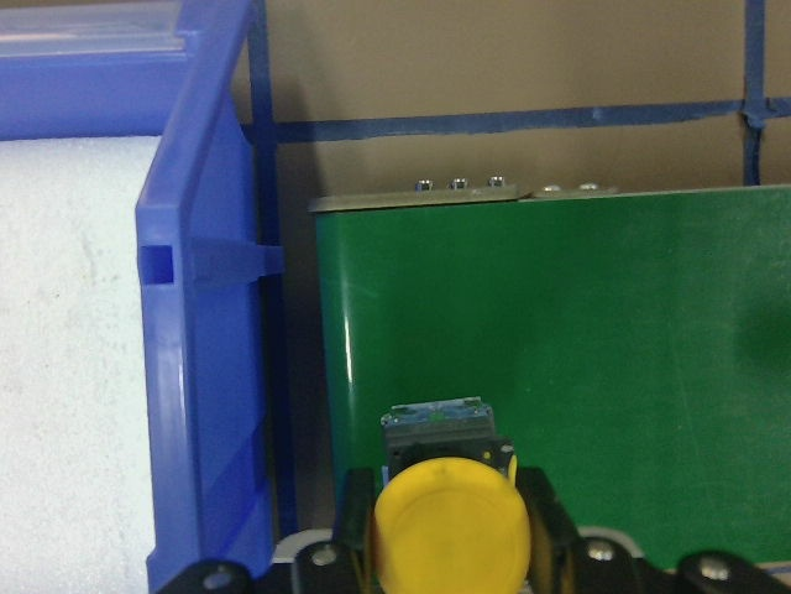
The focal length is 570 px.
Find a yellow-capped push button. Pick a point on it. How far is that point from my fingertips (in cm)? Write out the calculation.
Where the fingertips would meet: pixel (443, 504), depth: about 16.0 cm
Yellow-capped push button: pixel (451, 535), depth: about 12.9 cm
Forward = object depth - fingertip depth = 12.9 - 16.0 = -3.1 cm
Right of the fingertips: about 0.0 cm
Down from the fingertips: about -0.5 cm
Straight-line distance = sqrt(forward^2 + right^2 + down^2) = sqrt((-3.1)^2 + 0.0^2 + (-0.5)^2) = 3.1 cm
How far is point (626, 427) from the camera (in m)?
0.222
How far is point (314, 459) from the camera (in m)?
0.288
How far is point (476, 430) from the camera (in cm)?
15.9
